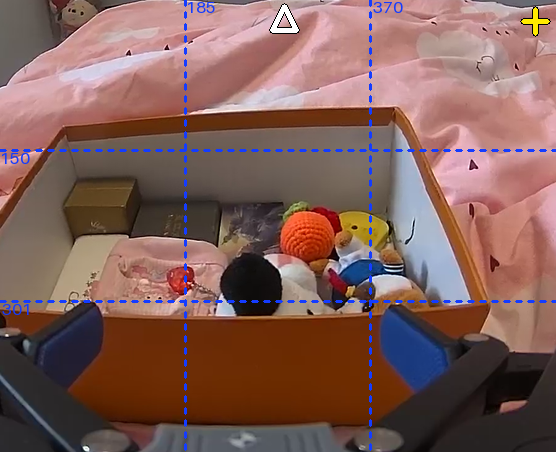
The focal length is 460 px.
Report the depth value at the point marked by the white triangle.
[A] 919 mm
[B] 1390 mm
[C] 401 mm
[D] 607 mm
D
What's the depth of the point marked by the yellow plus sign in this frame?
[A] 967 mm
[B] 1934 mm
A
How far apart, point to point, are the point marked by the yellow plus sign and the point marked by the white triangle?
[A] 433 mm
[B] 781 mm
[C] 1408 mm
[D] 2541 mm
B
